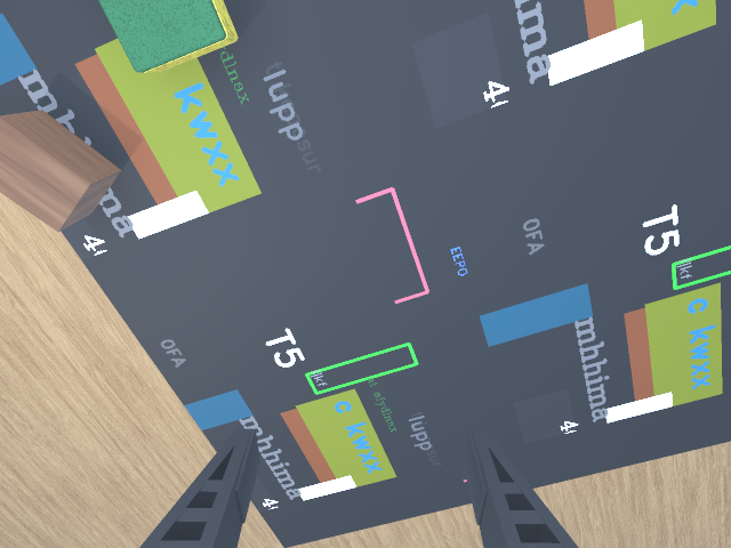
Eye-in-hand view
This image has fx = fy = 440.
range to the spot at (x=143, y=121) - 32.3 cm
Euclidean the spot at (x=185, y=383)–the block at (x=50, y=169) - 22.4 cm
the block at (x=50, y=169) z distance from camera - 29.5 cm
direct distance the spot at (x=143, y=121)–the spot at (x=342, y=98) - 14.7 cm
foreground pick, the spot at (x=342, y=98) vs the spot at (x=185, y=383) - the spot at (x=342, y=98)
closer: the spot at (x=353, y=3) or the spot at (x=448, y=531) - the spot at (x=353, y=3)
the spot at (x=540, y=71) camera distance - 30.9 cm
